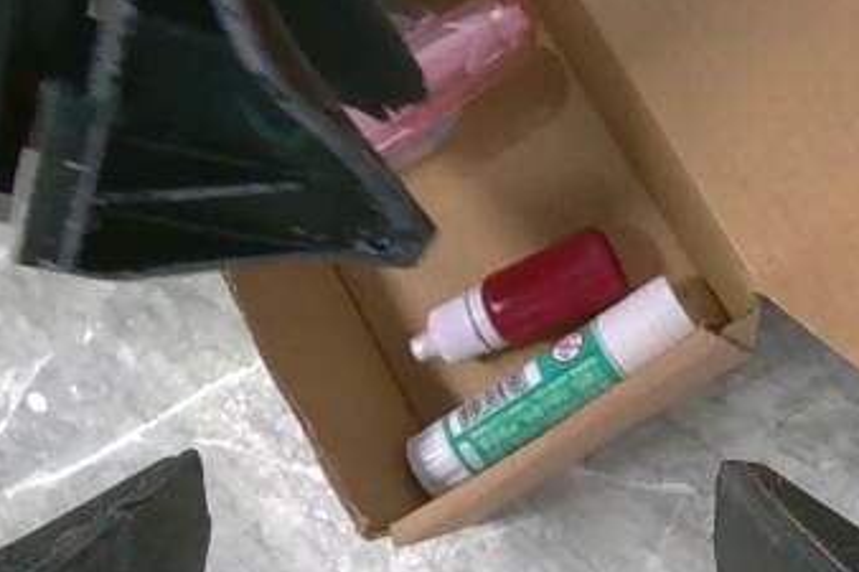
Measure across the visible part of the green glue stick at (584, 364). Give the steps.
Actual span ≈ 8.0 cm
Opposite edges: (418, 475), (679, 302)
Apparent span = √((679 − 418)² + (475 − 302)²) = 313 px
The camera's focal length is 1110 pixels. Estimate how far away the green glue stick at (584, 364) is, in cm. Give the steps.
Depth = focal length × actual span ÷ apparent span = 1110 × 8.0 ÷ 313 = 28.4 cm
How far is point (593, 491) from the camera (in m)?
0.294
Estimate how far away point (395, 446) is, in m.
0.297
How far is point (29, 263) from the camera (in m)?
0.207
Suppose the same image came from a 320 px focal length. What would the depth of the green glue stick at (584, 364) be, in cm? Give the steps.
Depth = focal length × actual span ÷ apparent span = 320 × 8.0 ÷ 313 = 8.2 cm
